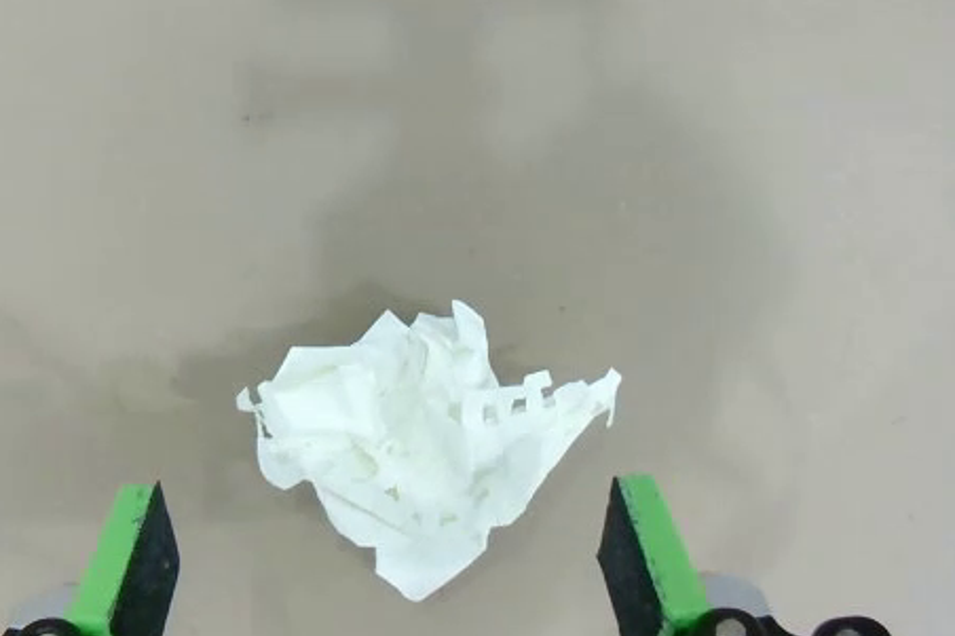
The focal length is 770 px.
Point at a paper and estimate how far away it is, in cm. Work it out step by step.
Pixel: (423, 455)
Endpoints: (357, 343), (524, 507)
Span in pixels = √((524 − 357)² + (507 − 343)²) = 234 px
True span ≈ 5.2 cm
Distance from the camera = focal length × true span / span in pixels = 770 × 5.2 / 234 = 17.1 cm
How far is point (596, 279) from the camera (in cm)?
18.0
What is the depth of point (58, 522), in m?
0.197
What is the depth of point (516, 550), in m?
0.197
